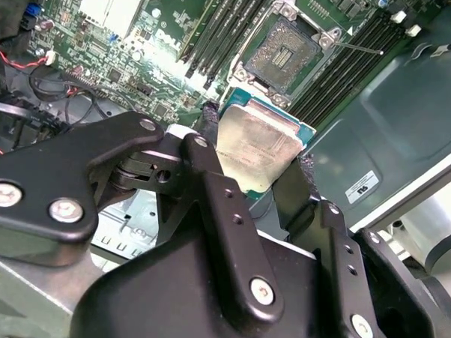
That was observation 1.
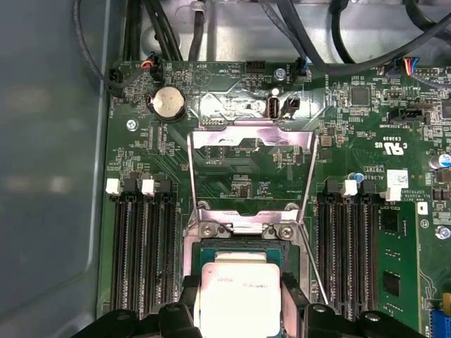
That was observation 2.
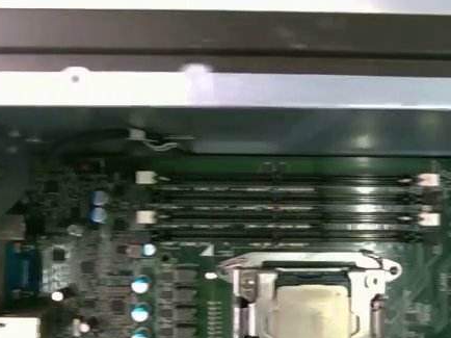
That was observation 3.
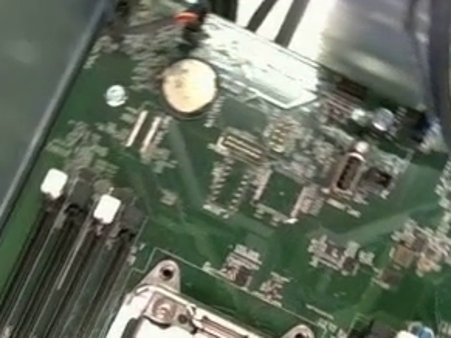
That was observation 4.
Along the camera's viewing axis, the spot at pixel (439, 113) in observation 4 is 212 mm out.
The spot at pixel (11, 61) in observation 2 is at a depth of 103 mm.
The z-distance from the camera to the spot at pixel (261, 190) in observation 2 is 174 mm.
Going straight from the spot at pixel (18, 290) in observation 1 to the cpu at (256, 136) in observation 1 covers 108 mm.
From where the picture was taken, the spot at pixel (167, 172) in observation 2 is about 176 mm away.
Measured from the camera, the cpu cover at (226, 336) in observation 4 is 221 mm away.
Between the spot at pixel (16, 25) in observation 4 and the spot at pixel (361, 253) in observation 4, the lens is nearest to the spot at pixel (16, 25) in observation 4.
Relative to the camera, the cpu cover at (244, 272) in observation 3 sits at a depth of 220 mm.
